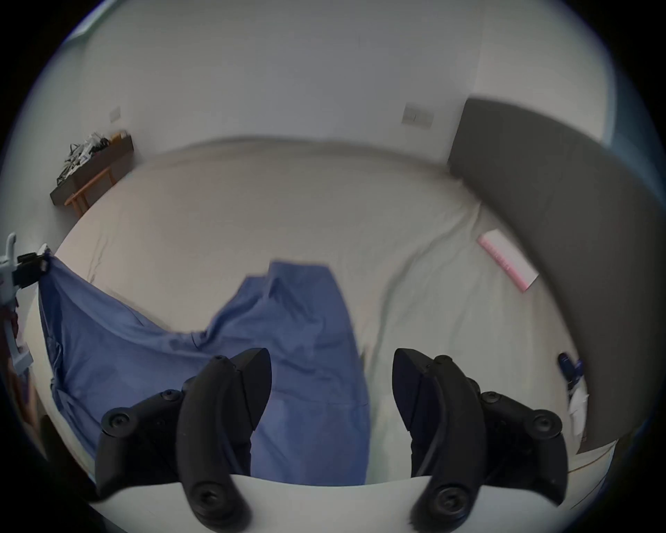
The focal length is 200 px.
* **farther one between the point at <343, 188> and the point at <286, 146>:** The point at <286, 146>
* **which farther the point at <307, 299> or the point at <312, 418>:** The point at <307, 299>
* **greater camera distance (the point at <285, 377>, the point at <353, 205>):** The point at <353, 205>
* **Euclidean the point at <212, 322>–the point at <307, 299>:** 6 in
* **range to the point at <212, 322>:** 10 in
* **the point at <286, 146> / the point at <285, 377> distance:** 38 in
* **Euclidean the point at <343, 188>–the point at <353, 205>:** 4 in
